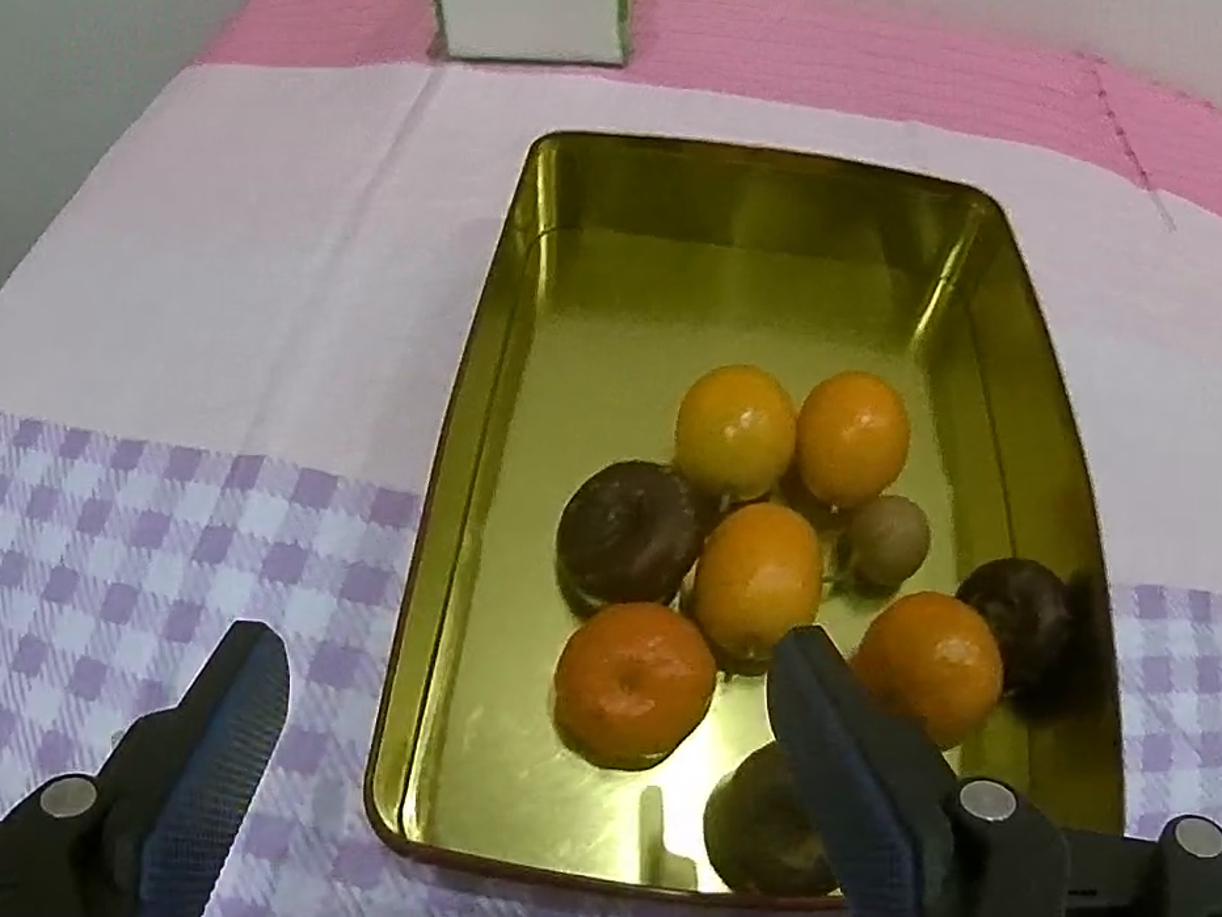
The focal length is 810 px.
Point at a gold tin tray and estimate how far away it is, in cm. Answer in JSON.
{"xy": [648, 263], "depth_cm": 29.7}
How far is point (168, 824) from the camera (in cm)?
7.0
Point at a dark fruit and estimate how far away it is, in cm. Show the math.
Pixel: (633, 529)
Edges: (557, 540), (707, 525)
Size in pixels = sqrt((707 - 557)^2 + (540 - 525)^2) = 151 px
Actual size: about 4.1 cm
Distance from the camera = focal length * actual size / size in pixels = 810 * 4.1 / 151 = 22.0 cm
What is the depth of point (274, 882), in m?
0.179
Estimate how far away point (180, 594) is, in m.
0.226
